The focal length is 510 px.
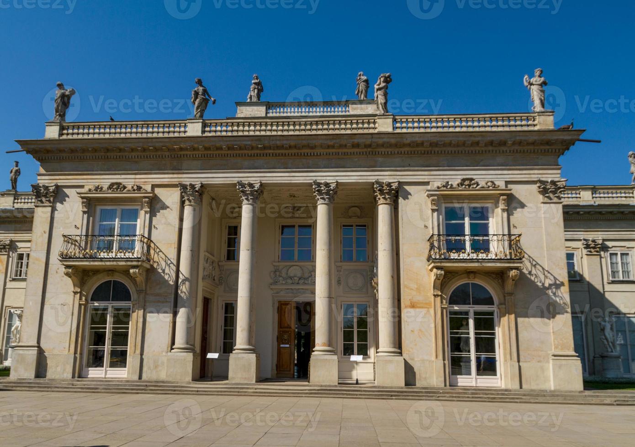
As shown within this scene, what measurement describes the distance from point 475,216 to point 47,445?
1532 cm

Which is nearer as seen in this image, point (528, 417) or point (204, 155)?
point (528, 417)

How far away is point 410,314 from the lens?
59.3 feet

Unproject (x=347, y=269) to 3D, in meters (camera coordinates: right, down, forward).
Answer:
(1.28, 1.96, 21.75)

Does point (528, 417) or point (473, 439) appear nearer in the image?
point (473, 439)

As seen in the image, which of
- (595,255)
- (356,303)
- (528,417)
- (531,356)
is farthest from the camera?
(595,255)

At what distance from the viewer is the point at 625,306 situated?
27250 mm

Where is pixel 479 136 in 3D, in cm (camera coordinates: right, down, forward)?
(599, -323, 1878)

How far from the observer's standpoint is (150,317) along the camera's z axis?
18.8 m

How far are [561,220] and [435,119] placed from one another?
19.5 ft

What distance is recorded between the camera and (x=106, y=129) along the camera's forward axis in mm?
20656

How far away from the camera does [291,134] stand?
1928 cm

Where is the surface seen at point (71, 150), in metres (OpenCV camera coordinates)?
(-9.78, -2.91, 20.20)

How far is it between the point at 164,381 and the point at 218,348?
374cm

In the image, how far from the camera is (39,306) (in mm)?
19109

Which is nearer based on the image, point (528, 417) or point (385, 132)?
point (528, 417)

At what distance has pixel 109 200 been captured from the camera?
1994cm

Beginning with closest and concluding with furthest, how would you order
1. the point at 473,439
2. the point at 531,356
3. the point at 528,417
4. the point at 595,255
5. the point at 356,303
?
the point at 473,439
the point at 528,417
the point at 531,356
the point at 356,303
the point at 595,255

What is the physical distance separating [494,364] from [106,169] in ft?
53.6

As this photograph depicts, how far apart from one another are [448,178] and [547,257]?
450cm

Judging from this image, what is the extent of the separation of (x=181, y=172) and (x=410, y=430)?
1356cm

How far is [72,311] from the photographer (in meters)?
19.1

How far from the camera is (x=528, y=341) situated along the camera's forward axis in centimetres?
1759
